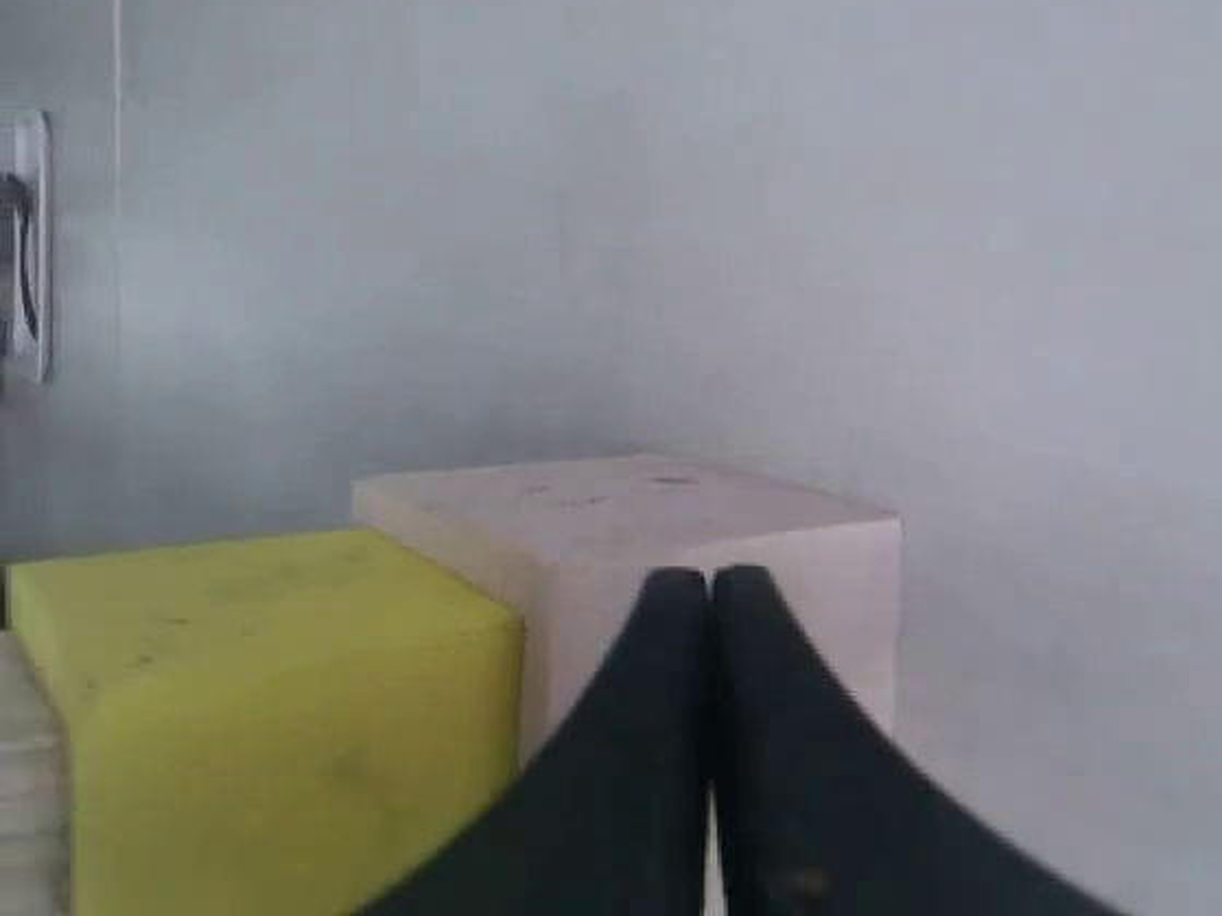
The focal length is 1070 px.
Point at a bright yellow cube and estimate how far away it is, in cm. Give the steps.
Position in the image: (289, 709)
Edge pixels: (68, 750), (516, 706)
Size in pixels = sqrt((516 - 68)^2 + (750 - 706)^2) = 450 px
Actual size: about 5.8 cm
Distance = focal length * actual size / size in pixels = 1070 * 5.8 / 450 = 13.8 cm
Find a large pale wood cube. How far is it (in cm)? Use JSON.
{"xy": [560, 543], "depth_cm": 17.1}
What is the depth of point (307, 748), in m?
0.144
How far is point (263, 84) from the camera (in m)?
0.512
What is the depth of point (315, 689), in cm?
14.4
